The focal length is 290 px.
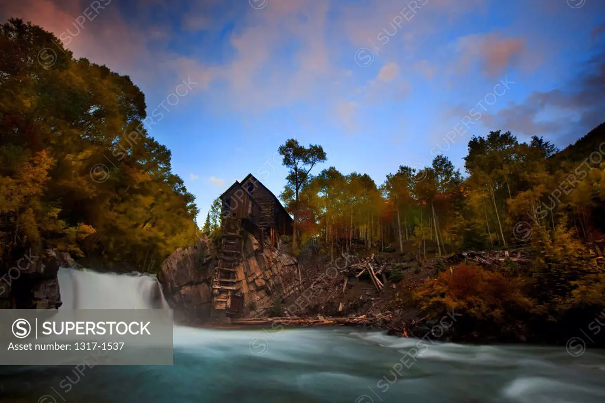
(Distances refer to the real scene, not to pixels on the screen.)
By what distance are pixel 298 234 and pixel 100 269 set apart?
21.3m

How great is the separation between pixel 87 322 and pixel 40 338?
72.6 inches

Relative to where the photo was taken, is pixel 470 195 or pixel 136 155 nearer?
pixel 136 155

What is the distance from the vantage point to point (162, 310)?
21.9 meters

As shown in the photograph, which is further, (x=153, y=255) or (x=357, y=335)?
(x=153, y=255)

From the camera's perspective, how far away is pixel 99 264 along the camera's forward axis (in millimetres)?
21953

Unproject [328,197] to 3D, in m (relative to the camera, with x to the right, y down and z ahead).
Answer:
(3.37, -0.57, 37.06)

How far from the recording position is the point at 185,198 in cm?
3512

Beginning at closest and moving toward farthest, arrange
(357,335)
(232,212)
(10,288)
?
(10,288) < (357,335) < (232,212)

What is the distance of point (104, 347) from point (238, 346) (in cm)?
550

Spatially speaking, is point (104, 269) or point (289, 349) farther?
point (104, 269)

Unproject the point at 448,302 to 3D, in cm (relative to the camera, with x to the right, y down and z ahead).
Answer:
(608, 421, 1209)

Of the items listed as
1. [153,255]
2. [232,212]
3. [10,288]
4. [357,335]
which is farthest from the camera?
[232,212]

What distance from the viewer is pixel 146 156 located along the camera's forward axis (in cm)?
2647

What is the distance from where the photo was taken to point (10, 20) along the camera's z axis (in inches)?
601

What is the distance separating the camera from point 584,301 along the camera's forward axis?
1006 cm

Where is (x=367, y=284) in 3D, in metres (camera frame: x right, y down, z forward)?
(5.42, 6.89, 24.02)

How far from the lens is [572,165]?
23.0 metres

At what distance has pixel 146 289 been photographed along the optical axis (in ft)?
70.8

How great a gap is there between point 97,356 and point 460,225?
30508 mm

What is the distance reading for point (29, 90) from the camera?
47.3 feet

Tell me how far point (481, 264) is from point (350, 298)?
985 cm

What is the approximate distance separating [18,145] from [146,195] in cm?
1151
